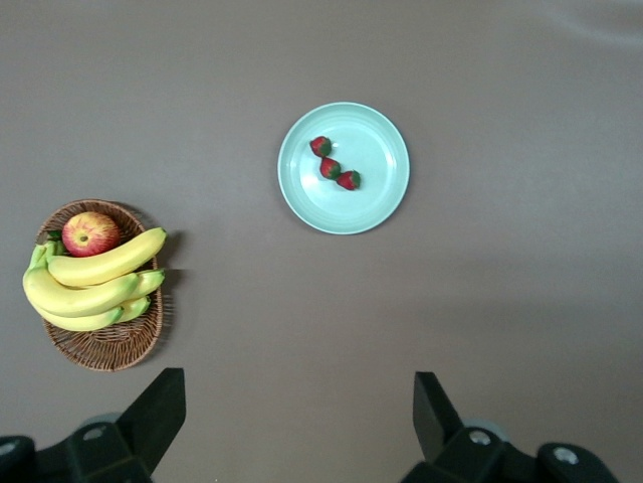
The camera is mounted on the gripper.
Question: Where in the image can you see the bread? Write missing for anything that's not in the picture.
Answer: missing

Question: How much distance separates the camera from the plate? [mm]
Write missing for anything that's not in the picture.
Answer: 603 millimetres

